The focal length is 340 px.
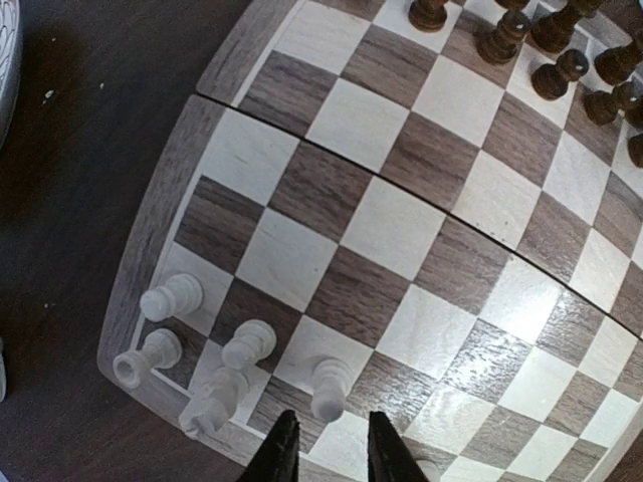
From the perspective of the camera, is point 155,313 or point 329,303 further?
point 329,303

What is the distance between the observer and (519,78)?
114 millimetres

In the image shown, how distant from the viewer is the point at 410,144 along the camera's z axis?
119mm

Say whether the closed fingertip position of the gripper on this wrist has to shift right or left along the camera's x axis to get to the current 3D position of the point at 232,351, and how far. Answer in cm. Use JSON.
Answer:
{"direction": "left", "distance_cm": 3.3}

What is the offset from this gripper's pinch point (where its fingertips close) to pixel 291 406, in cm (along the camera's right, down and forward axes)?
(-1.7, 1.2, 3.7)

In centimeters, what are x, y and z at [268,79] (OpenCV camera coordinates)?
(-2.5, -6.8, 12.1)

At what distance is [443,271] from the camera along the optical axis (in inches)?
4.78

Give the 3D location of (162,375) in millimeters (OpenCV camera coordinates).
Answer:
(-77, 57, 135)

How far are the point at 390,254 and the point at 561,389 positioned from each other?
0.103 m

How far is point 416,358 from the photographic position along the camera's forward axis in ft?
0.409

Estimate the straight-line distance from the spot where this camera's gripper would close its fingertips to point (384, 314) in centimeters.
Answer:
4.7

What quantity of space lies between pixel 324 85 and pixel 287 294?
8.2cm

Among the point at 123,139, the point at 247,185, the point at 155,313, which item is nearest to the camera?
the point at 155,313

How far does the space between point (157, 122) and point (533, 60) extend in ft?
0.602

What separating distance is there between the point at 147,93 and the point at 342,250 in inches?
5.40

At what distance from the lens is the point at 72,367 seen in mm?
168

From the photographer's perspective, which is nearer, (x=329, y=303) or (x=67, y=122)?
(x=329, y=303)

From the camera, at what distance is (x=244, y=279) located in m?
0.128

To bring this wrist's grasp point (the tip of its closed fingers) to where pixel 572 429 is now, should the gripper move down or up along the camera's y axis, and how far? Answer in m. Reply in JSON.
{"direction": "down", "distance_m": 0.035}

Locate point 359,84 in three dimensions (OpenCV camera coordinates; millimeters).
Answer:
(11, -64, 119)

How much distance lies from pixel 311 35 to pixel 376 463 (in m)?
0.148

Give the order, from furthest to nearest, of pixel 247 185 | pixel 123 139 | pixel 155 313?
pixel 123 139 → pixel 247 185 → pixel 155 313

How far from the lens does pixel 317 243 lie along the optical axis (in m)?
0.124

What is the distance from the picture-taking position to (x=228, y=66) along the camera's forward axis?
122mm

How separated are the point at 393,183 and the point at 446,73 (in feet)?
0.167

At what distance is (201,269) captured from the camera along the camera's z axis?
0.129 meters

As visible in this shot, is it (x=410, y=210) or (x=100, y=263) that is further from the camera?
(x=100, y=263)
